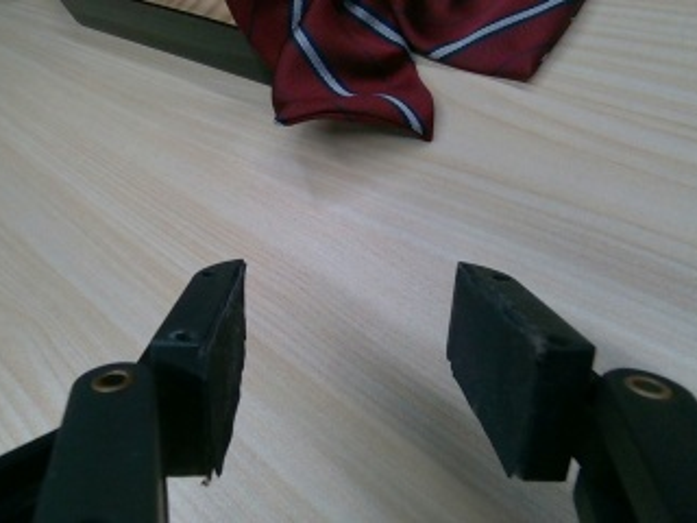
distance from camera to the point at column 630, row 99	17.4 cm
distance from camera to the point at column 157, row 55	24.8 cm
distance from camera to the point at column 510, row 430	8.0 cm
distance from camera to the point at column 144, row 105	23.1 cm
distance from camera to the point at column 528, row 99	18.3 cm
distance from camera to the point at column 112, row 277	18.4 cm
